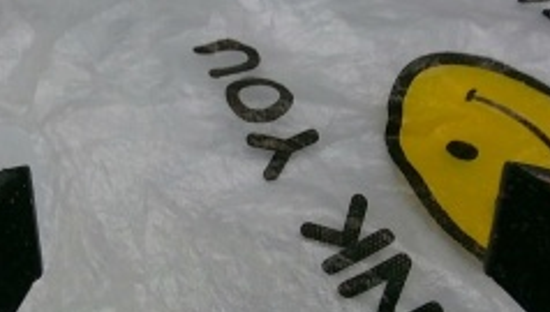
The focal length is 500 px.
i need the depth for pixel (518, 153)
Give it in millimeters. 209 mm
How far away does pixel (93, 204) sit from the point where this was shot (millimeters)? 184 mm
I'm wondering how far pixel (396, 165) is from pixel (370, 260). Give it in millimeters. 42 mm
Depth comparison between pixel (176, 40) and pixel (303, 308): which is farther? Pixel (176, 40)
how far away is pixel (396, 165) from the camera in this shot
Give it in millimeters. 203 mm
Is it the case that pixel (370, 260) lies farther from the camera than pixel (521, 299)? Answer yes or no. Yes
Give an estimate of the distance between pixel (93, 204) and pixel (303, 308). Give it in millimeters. 86 mm
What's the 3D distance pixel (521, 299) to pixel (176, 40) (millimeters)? 191 mm
